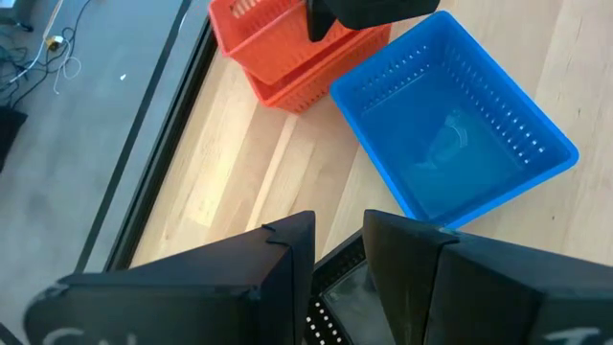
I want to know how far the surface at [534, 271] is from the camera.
That's 47 mm.

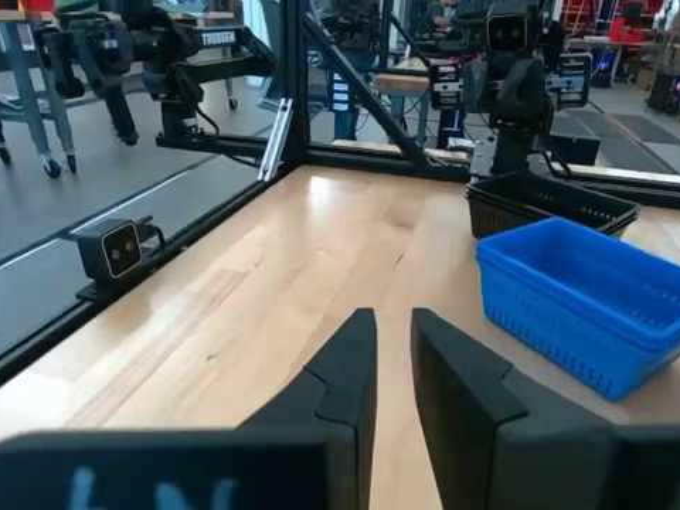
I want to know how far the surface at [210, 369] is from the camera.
That's 343 mm.

